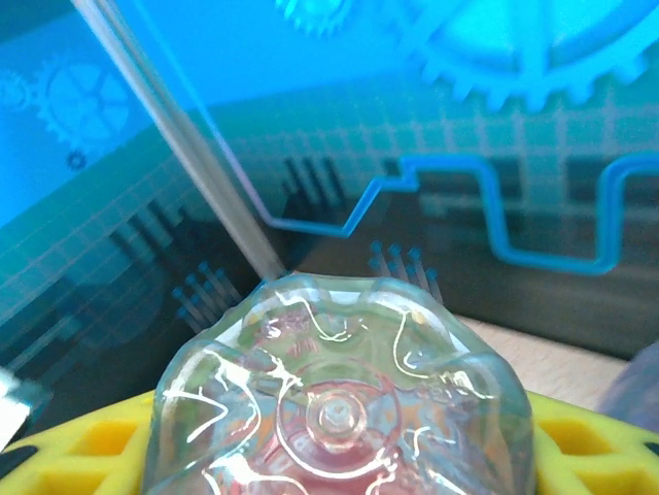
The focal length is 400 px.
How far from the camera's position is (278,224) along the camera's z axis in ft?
2.67

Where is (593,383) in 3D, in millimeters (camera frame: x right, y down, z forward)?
(328, 164, 498)

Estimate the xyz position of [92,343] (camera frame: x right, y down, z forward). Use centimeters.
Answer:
(-41.8, 16.1, 69.9)

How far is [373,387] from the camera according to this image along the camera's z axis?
67 millimetres

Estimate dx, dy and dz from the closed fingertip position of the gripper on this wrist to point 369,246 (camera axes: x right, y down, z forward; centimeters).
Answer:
(6.3, -4.2, 58.7)

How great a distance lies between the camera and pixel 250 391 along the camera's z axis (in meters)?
0.07

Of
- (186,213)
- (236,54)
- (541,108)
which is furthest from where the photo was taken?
(186,213)

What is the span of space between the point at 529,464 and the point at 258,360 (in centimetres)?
4.7

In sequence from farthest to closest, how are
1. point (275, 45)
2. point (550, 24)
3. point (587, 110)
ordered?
point (275, 45) → point (587, 110) → point (550, 24)

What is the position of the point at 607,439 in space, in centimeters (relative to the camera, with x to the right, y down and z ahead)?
(4.5, 3.1, 6.6)

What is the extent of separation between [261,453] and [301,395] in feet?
0.03

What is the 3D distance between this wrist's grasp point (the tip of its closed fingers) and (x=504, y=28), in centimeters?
36.4

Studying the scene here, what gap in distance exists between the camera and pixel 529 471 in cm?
6.2

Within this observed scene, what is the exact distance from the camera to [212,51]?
1.887 ft

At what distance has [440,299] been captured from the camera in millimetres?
658

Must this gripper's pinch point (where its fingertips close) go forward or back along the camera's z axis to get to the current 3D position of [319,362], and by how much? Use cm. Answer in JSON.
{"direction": "back", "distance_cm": 2.3}

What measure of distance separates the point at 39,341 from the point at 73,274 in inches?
4.58

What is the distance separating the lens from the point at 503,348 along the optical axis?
581mm

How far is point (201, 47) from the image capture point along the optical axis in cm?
58.7

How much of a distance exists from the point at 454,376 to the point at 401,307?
1.6 cm

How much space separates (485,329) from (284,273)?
48.8 centimetres

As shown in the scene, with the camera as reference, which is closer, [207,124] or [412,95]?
[412,95]

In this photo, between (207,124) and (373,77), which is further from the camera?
(207,124)

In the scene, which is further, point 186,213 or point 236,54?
point 186,213

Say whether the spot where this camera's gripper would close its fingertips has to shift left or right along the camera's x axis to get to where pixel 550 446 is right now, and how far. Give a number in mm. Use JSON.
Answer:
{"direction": "right", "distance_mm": 33}

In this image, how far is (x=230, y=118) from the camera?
663 mm
